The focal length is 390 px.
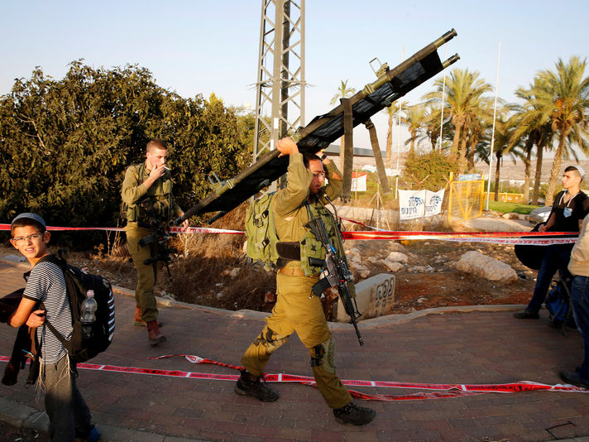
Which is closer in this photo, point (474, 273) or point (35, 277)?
point (35, 277)

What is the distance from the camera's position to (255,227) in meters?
3.17

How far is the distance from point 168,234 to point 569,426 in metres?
4.21

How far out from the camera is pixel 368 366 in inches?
154

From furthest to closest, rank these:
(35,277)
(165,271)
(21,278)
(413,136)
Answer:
(413,136) → (165,271) → (21,278) → (35,277)

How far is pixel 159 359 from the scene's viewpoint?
4043 mm

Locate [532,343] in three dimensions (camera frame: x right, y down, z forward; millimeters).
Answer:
(2740, 1416, 4427)

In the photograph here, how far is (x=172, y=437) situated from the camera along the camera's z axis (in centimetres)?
281

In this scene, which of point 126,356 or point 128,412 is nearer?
point 128,412

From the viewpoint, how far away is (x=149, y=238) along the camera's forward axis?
14.1ft

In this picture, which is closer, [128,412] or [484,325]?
[128,412]

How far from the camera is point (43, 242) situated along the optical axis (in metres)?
2.45

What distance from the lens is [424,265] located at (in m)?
9.03

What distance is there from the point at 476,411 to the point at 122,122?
808 centimetres

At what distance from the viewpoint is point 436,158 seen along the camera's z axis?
28.9 metres

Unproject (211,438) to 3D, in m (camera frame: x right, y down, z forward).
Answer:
(-0.61, 1.59, 2.83)

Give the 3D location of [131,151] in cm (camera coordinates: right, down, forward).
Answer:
(-358, -153, 853)

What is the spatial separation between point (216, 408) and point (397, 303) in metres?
3.84

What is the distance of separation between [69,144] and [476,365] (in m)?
8.15

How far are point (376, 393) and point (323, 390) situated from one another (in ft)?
2.46

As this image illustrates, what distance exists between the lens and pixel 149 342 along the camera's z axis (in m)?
4.39

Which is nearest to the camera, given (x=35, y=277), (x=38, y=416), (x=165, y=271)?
(x=35, y=277)

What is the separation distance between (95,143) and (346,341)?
6.61m
